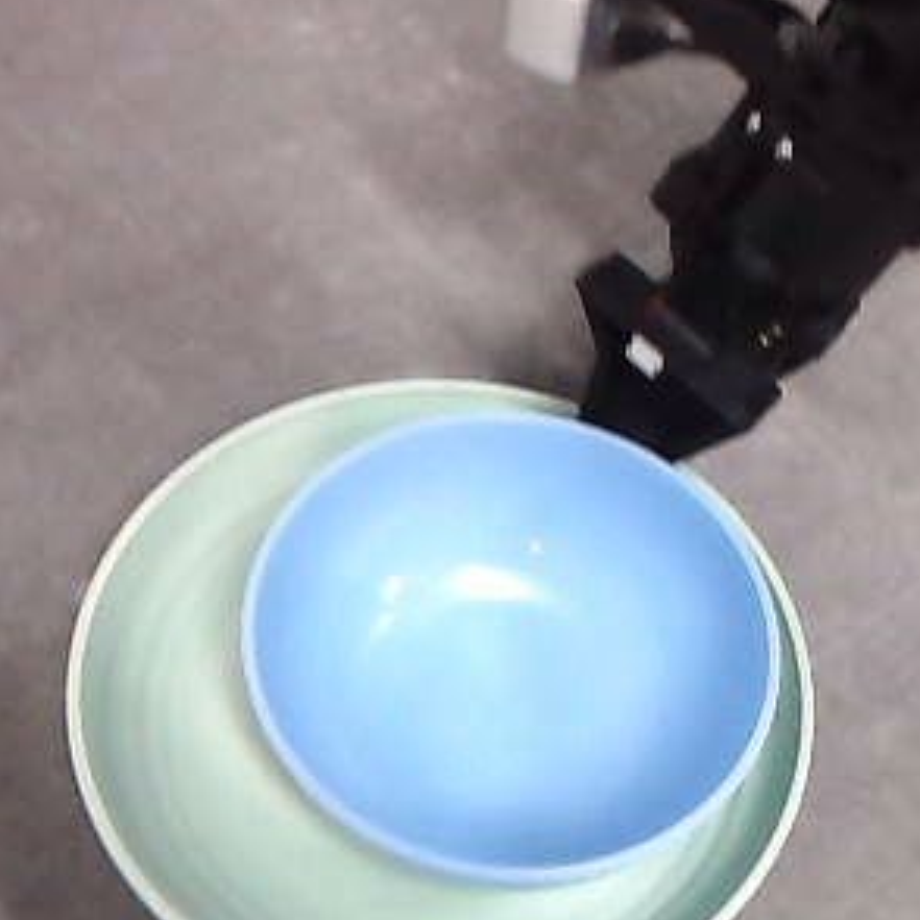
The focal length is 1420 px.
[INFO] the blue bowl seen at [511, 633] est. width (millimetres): 135
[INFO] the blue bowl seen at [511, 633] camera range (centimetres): 40.6
